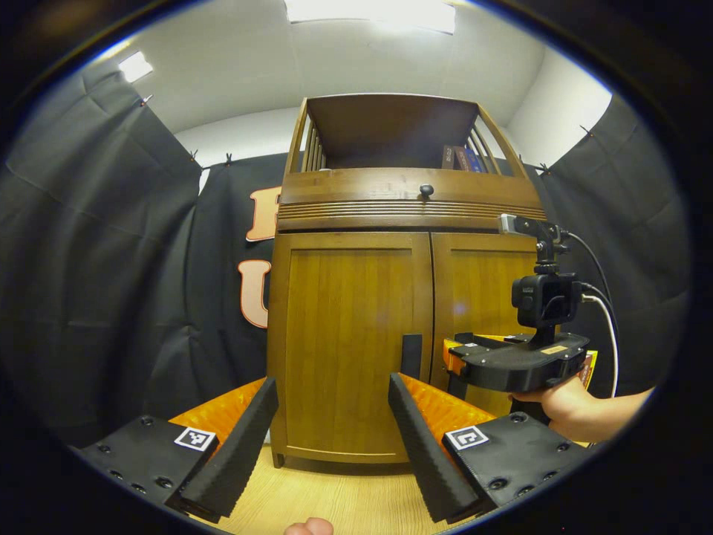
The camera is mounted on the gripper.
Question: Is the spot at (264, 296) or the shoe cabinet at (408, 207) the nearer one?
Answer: the shoe cabinet at (408, 207)

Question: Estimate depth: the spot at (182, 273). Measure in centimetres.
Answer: 91.8 cm

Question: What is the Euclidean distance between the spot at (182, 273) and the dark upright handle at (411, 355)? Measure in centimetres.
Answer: 110.0 cm

